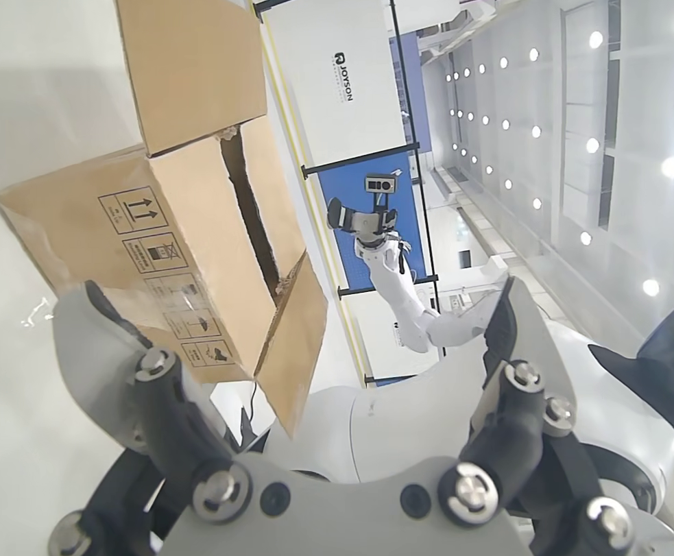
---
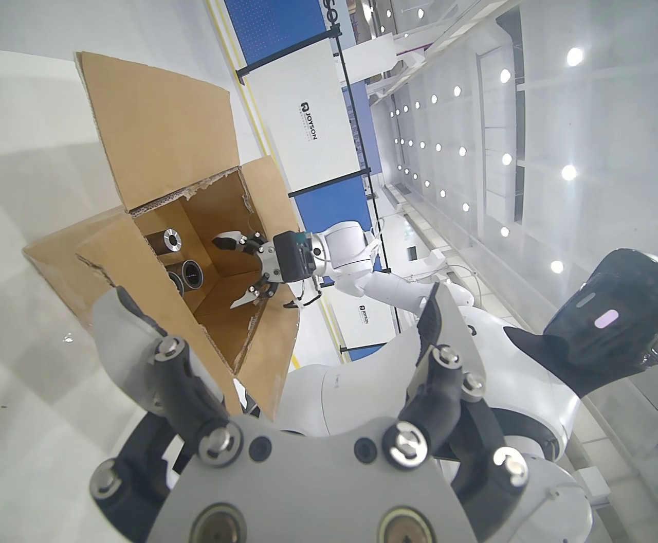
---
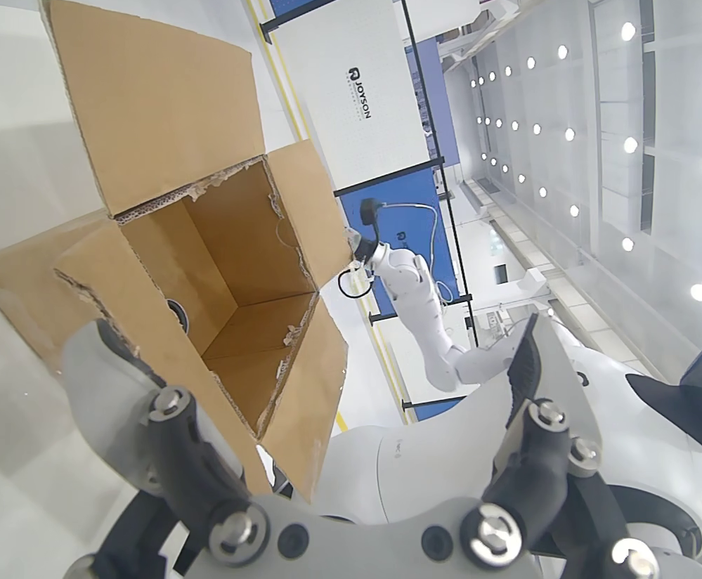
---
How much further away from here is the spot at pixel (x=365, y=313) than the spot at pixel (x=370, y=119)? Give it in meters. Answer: 0.95m
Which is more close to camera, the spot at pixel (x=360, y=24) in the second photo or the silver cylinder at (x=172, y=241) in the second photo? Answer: the silver cylinder at (x=172, y=241) in the second photo
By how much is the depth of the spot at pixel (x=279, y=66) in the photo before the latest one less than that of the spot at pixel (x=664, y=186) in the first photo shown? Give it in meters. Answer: 1.26m
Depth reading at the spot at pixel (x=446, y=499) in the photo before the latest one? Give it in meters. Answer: 0.05m
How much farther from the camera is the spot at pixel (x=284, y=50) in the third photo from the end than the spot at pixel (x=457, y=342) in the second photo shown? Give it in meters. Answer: 2.66m
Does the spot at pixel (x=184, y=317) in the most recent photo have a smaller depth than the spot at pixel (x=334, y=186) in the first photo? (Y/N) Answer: Y
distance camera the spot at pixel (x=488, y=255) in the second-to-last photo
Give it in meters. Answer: 5.60m
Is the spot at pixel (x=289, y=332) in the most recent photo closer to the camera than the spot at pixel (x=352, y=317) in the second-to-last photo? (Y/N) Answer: Y
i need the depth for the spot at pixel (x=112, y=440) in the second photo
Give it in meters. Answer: 0.29m
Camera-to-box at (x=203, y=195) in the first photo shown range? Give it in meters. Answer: 0.29m
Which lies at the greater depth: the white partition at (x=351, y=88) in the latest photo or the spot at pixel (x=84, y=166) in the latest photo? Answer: the white partition at (x=351, y=88) in the latest photo
